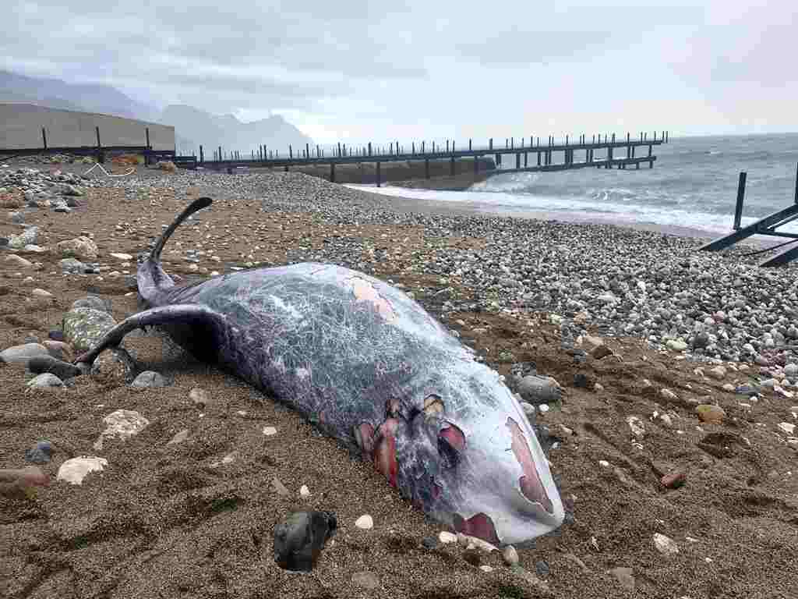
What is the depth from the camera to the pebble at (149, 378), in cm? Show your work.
Opposite edges: (131, 382), (168, 379)
True size parallel to the image plane: about 24.6 cm
Apparent size = sqrt((168 - 131)^2 + (382 - 379)^2) = 37 px
Focal length: about 530 px
Depth = focal length * true size / apparent size = 530 * 24.6 / 37 = 352.4 cm
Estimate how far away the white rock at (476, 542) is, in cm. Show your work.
Opposite edges: (460, 540), (498, 550)
True size parallel to the image plane: about 17.8 cm
Apparent size = sqrt((498 - 460)^2 + (550 - 540)^2) = 39 px
Depth = focal length * true size / apparent size = 530 * 17.8 / 39 = 241.9 cm
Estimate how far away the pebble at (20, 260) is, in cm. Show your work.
Opposite edges: (3, 256), (33, 265)
True size parallel to the image plane: about 33.6 cm
Apparent size = sqrt((33 - 3)^2 + (265 - 256)^2) = 31 px
Depth = focal length * true size / apparent size = 530 * 33.6 / 31 = 574.5 cm
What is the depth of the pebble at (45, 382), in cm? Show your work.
Opposite edges: (27, 385), (61, 379)
True size parallel to the image plane: about 21.1 cm
Apparent size = sqrt((61 - 27)^2 + (385 - 379)^2) = 35 px
Depth = focal length * true size / apparent size = 530 * 21.1 / 35 = 319.5 cm
